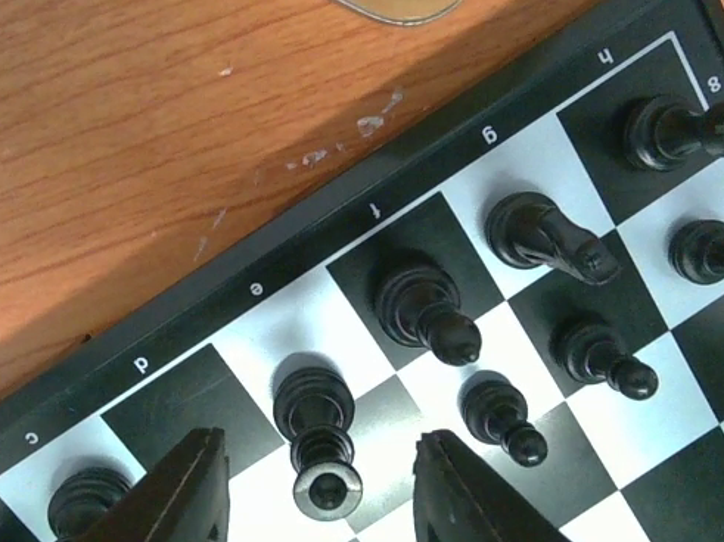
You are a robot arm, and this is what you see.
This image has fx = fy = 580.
1. Say whether the black pawn at x=494, y=407 is less than 5 in from the pincer tips. Reply YES or NO.
YES
2. how far forward along the tool axis is the board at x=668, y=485 relative to the finger tips
Measure in inches.
1.6 in
3. what's the in-plane offset to the board from the tool tip's line
Measure in inches.
Right by 3.6 in, then down by 1.9 in
